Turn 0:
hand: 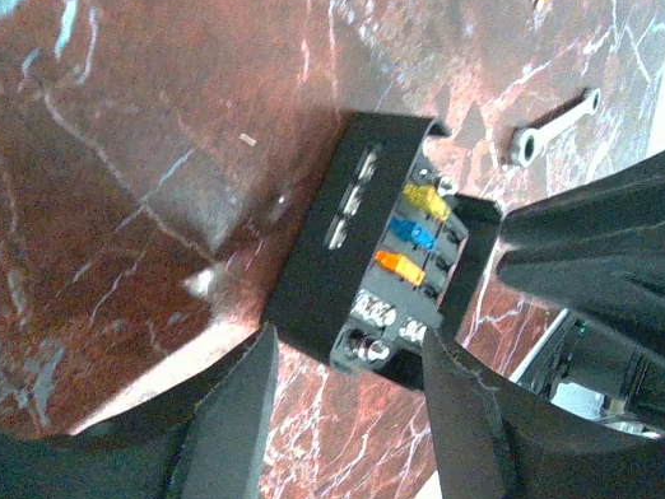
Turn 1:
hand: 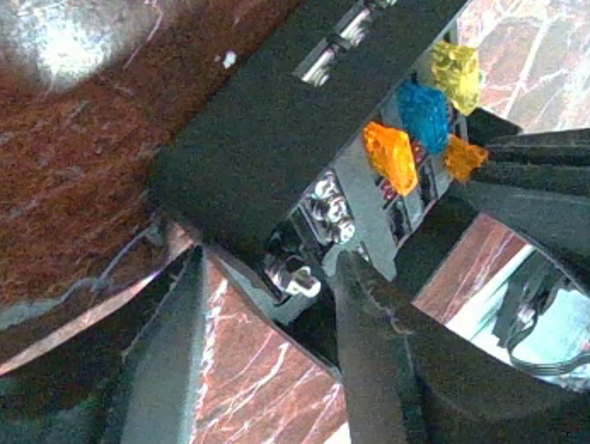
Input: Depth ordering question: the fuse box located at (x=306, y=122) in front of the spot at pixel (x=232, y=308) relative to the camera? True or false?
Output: True
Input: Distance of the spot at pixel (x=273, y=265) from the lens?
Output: 5.8 in
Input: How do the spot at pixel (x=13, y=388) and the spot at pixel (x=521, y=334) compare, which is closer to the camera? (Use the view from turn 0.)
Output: The spot at pixel (x=13, y=388)
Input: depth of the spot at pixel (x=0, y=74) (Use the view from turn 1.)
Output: 3.9 in
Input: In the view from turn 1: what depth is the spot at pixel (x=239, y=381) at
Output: 8.2 in
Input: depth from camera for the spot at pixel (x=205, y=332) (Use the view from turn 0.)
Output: 6.0 in
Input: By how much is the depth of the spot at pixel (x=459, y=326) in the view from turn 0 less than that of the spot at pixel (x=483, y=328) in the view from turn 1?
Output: 8.2 in
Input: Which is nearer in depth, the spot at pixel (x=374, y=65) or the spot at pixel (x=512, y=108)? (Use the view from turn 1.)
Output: The spot at pixel (x=374, y=65)
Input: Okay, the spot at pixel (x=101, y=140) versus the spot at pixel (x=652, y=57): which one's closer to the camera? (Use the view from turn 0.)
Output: The spot at pixel (x=101, y=140)
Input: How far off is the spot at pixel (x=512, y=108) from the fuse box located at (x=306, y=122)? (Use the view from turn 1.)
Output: 6.9 in
